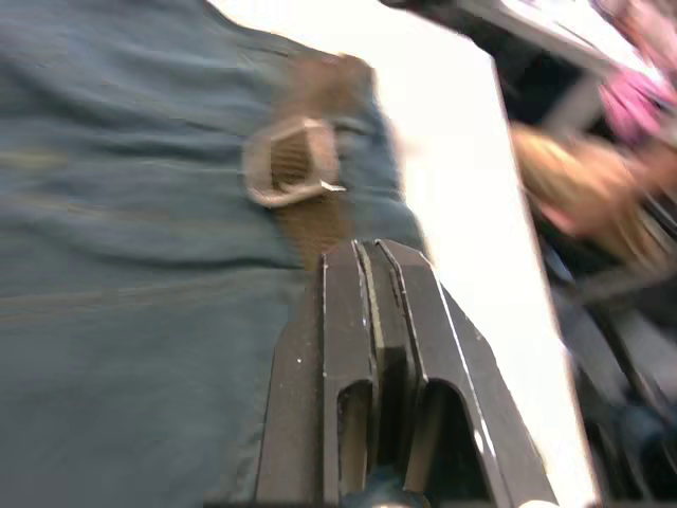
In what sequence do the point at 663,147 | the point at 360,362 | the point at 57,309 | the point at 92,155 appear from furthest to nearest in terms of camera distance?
the point at 663,147 → the point at 92,155 → the point at 57,309 → the point at 360,362

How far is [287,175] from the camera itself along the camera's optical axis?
0.746ft

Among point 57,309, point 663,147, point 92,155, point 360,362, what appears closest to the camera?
point 360,362

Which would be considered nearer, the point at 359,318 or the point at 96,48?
the point at 359,318

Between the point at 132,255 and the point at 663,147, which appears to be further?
the point at 663,147

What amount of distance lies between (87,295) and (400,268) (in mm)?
144

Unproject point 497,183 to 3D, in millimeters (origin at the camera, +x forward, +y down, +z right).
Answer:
(364, -62, 141)

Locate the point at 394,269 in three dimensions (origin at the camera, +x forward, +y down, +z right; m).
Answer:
(0.074, 0.003, 0.010)

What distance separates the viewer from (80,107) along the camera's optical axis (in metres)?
0.226

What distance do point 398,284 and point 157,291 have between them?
0.446ft

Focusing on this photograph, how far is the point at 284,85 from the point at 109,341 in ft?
0.794

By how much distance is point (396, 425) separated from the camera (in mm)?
64

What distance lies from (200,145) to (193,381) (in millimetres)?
146

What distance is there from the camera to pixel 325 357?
0.059 m

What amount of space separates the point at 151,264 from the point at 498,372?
16.2cm

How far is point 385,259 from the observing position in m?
0.077

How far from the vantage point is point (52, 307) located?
0.514 feet

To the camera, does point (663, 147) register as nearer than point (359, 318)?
No

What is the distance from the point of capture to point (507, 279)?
0.279m

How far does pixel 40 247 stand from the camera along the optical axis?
0.172 m

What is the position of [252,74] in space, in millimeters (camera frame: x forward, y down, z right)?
(321, -139, -66)

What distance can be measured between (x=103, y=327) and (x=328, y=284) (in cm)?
12.6

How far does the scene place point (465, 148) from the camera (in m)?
0.390
